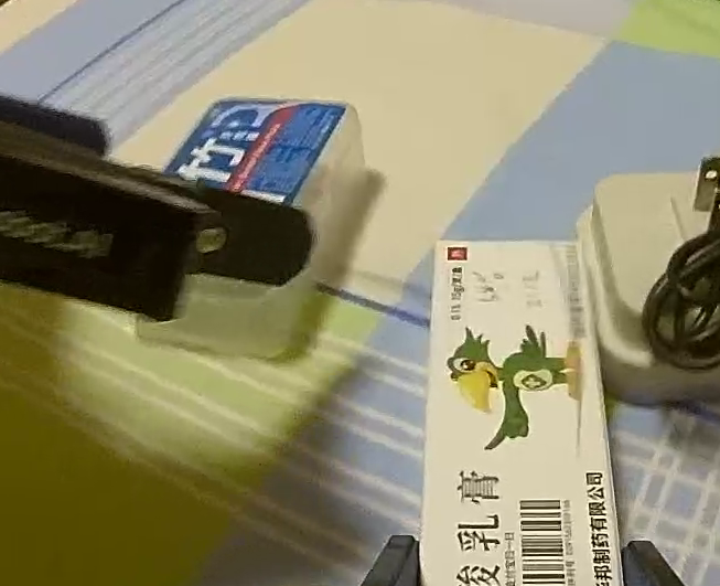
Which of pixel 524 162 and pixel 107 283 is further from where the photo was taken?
pixel 524 162

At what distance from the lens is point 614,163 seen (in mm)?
267

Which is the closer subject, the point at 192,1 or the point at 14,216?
the point at 14,216

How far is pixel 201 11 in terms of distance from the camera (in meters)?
0.40

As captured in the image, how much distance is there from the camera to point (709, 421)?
19.1 centimetres

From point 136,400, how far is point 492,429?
11.5cm

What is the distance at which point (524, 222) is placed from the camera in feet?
0.83

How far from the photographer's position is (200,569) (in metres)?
0.18

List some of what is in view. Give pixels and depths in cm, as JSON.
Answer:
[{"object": "white plug adapter", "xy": [649, 226], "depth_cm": 20.0}, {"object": "long white ointment carton", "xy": [524, 482], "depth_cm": 14.1}]

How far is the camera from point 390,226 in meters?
0.26

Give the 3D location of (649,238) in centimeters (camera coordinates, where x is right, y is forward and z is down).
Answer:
(7.1, 19.6, -1.4)

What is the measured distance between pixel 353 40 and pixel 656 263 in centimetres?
20.5

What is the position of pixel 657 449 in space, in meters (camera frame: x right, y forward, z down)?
(0.071, 0.188, 0.038)

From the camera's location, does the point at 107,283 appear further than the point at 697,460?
No

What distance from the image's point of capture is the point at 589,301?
183 millimetres

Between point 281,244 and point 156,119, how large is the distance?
0.564 feet

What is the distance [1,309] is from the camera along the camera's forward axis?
0.26 m

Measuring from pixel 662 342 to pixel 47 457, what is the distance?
162 mm
